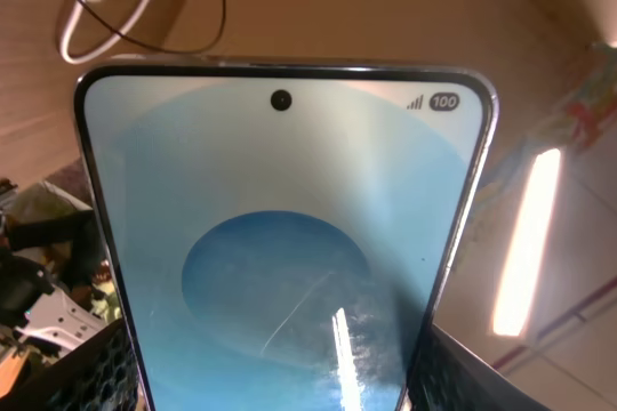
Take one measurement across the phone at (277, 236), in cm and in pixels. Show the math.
True size ≈ 7.1 cm
Edge pixels: (104, 236), (458, 236)
Size in the image = 458 − 104 = 354 px
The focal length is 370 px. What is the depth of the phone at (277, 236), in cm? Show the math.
Distance = focal length × true size ÷ size in the image = 370 × 7.1 ÷ 354 = 7.4 cm
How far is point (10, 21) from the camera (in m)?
0.371
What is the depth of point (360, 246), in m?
0.074
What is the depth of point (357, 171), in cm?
6.7
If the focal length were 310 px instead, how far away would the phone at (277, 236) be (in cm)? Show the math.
Distance = focal length × true size ÷ size in the image = 310 × 7.1 ÷ 354 = 6.2 cm
